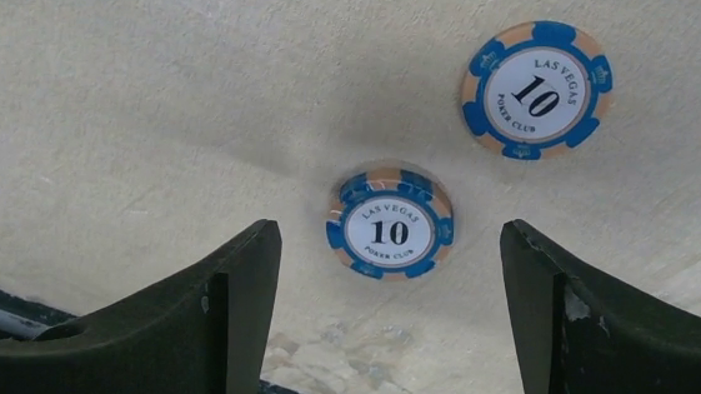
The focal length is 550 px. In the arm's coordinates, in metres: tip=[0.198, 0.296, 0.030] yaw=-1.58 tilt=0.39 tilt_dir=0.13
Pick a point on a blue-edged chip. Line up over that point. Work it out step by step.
Blue-edged chip: pixel (539, 79)
Where the gripper would land: (393, 199)
Gap right in the picture ≈ 0.039 m
Gap up in the picture ≈ 0.038 m
Picture right, in the arm's axes = (cos(yaw), sin(yaw)) = (cos(-1.58), sin(-1.58)) = (-0.009, -1.000)
Picture up, in the arm's axes = (-sin(yaw), cos(yaw)) = (1.000, -0.009)
Move = gap right × picture right + gap up × picture up = 0.039 × (-0.009, -1.000) + 0.038 × (1.000, -0.009) = (0.038, -0.039) m
Target = tip + move = (0.198, 0.296) + (0.038, -0.039) = (0.236, 0.257) m
Length of the move = √(0.038² + (-0.039)²) = 0.054 m
Already lined up (within 0.02 m)? 0.054 ≥ 0.02, so no
